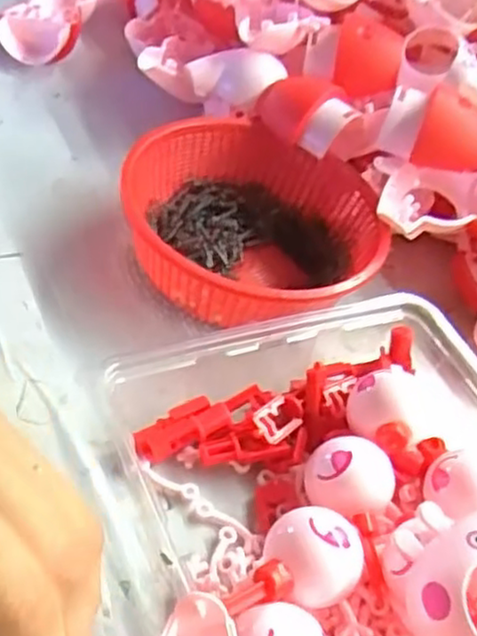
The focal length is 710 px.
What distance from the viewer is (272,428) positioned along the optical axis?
11.88 inches

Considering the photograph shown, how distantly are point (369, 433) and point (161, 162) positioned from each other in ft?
0.646

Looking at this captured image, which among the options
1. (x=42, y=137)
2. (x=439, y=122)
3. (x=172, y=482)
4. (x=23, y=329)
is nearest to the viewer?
(x=172, y=482)

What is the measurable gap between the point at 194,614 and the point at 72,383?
0.479ft

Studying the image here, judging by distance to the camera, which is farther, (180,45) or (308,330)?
(180,45)

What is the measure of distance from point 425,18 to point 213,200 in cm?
16.3

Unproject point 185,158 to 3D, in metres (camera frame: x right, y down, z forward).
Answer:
(-0.031, -0.090, 0.413)

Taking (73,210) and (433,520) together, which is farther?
(73,210)

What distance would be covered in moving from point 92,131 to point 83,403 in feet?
0.718

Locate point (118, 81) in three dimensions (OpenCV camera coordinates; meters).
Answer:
(-0.085, -0.164, 0.510)

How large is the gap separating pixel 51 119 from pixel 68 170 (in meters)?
0.052

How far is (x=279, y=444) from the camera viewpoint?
300 mm

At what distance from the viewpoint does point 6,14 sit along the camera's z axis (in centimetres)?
48.1

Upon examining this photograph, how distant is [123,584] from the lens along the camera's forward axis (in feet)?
0.855

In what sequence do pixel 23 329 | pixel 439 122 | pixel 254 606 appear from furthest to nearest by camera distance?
pixel 439 122 → pixel 23 329 → pixel 254 606

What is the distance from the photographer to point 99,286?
0.365 meters

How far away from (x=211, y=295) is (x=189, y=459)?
0.079 meters

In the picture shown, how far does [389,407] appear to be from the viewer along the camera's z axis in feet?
0.952

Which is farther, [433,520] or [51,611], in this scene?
[433,520]

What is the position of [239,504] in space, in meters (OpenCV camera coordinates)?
(0.000, 0.080, 0.299)

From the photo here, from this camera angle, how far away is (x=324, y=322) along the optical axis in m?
0.321

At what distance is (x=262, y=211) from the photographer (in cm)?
41.3

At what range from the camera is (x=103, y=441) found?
30.3 cm
